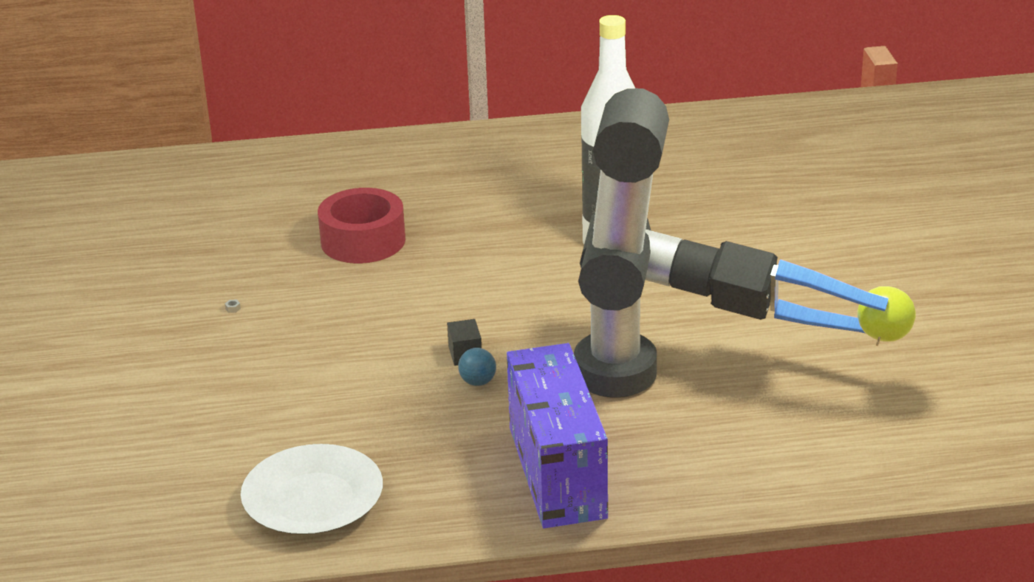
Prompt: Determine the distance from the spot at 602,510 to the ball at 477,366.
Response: Roughly 0.26 meters.

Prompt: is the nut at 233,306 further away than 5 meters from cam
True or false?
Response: False.

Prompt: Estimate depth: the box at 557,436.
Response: I'd estimate 1.81 meters.

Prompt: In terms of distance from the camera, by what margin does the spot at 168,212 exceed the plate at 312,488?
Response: Approximately 0.50 meters.

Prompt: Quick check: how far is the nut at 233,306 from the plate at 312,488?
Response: About 0.37 meters.

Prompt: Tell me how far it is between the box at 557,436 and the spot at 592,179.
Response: Best guess: 0.52 meters.

